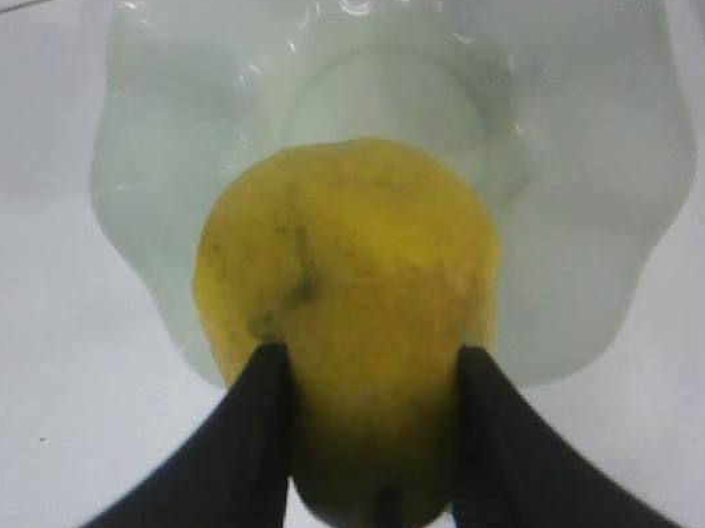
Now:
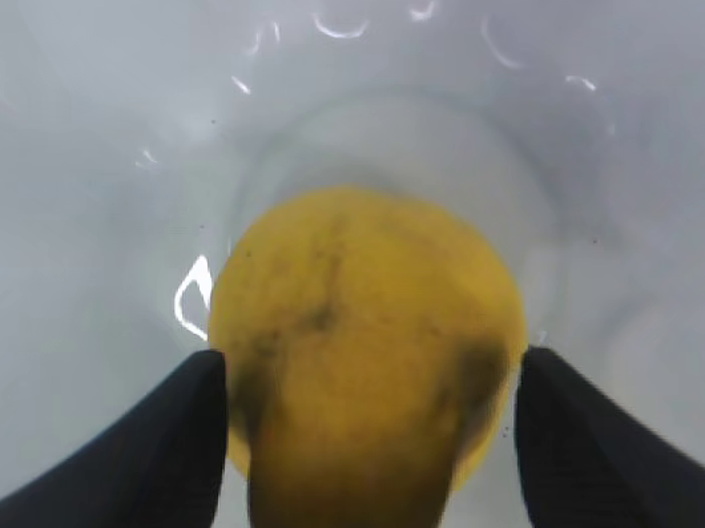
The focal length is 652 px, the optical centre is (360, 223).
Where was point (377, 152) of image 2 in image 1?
[369, 85]
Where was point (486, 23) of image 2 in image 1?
[434, 9]
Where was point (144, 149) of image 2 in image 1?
[233, 80]
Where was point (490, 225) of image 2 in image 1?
[435, 130]
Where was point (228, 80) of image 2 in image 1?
[282, 40]
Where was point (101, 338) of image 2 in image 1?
[209, 186]
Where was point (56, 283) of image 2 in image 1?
[187, 151]
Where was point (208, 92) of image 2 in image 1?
[270, 47]
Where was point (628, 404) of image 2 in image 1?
[515, 238]
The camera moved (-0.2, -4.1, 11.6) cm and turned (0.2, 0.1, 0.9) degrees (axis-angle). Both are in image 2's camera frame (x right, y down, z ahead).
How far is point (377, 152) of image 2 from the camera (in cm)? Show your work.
Same point in image 1: (369, 85)
Lens distortion: small
Without the rotation = (369, 85) rotated by (-0.2, -0.1, -0.9) degrees = (366, 87)
Disparity in y = 87 - 152 = -65 px
Pixels from centre = 87 - 223 = -136 px
Depth = (focal length × move down - pixels from centre × move ahead) / disparity = (652 × (-4.1) - (-136) × 11.6) / (-65) = (-2673.2 - (-1577.6)) / (-65) = -1095.6 / (-65) = 16.9 cm
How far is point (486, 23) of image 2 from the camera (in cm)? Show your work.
Same point in image 1: (434, 9)
Lens distortion: small
Without the rotation = (434, 9) rotated by (-0.2, -0.1, -0.9) degrees = (429, 10)
Disparity in x = 429 - 486 = -57 px
Pixels from centre = 429 - 360 = 69 px
Depth = (focal length × move right - pixels from centre × move ahead) / disparity = (652 × (-0.2) - 69 × 11.6) / (-57) = (-130.4 - 800.4) / (-57) = -930.8 / (-57) = 16.3 cm
